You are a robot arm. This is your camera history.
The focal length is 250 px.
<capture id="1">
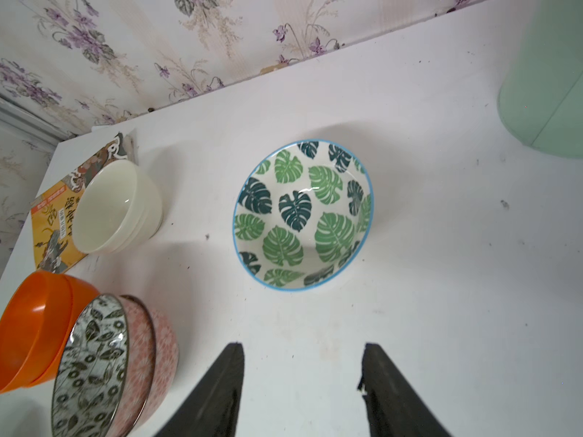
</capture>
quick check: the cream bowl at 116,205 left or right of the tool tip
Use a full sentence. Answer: To grasp the cream bowl at 116,205, the jaws have to slide left.
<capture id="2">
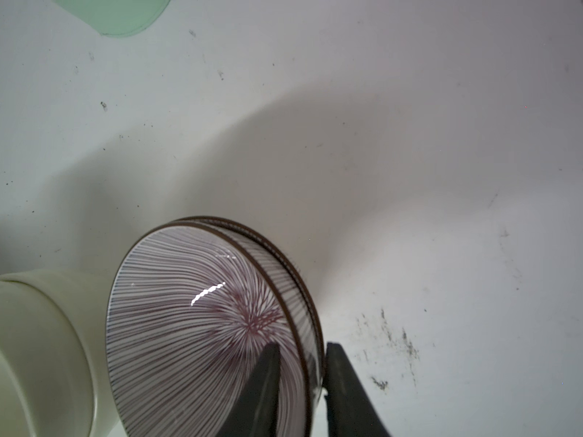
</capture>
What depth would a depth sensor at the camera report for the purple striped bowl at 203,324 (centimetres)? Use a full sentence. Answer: The purple striped bowl at 203,324 appears at a camera distance of 13.6 centimeters.
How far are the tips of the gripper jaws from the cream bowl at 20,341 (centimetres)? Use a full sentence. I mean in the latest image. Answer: The Euclidean distance from the gripper fingertips to the cream bowl at 20,341 is 12.7 centimeters.
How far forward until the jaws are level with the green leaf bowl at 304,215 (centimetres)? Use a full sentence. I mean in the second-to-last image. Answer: The gripper's remaining advance to be level with the green leaf bowl at 304,215 is 16.0 centimeters.
